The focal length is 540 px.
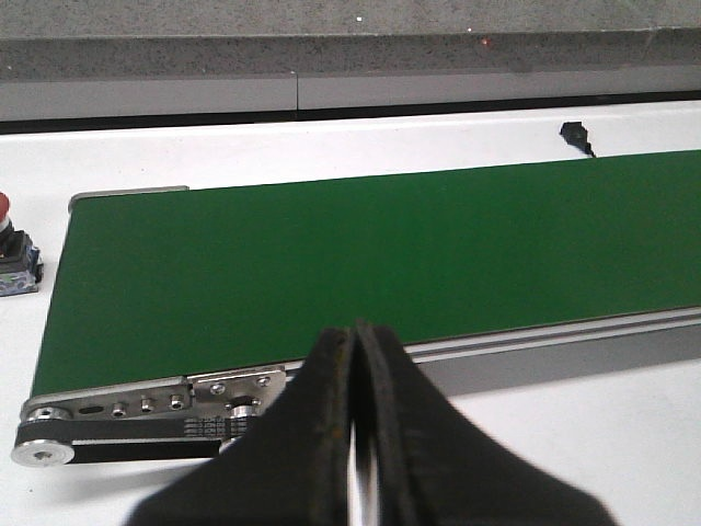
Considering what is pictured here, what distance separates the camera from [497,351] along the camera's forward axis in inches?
13.02

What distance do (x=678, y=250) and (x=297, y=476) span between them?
0.392 metres

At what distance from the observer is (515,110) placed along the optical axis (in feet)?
2.030

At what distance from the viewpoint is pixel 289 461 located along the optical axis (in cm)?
6.5

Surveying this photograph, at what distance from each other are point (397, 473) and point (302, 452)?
12mm

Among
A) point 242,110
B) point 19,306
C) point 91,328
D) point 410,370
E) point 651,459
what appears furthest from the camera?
point 242,110

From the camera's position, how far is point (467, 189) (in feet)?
1.342

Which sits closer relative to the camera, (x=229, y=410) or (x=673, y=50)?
(x=229, y=410)

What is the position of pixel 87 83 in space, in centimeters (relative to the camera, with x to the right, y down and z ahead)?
(-25.0, -14.6, 51.1)

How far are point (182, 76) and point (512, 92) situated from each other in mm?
358

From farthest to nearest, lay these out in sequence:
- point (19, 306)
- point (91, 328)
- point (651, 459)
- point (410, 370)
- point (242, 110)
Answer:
point (242, 110), point (19, 306), point (651, 459), point (91, 328), point (410, 370)

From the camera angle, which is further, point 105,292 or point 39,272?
point 39,272

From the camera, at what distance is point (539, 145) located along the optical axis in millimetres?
573

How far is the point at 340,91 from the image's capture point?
570 millimetres

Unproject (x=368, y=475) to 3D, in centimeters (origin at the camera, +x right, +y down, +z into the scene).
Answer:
(0.3, 4.3, 9.9)

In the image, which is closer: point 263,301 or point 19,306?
point 263,301

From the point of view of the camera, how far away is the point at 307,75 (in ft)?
1.781

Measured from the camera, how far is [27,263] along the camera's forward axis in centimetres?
39.0

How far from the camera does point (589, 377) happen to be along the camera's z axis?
0.379m

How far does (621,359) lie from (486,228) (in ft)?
0.451

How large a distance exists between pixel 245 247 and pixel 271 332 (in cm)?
7.1

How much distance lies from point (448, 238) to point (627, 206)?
0.477 ft

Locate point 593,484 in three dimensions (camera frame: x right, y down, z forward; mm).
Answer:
(145, 148, 326)
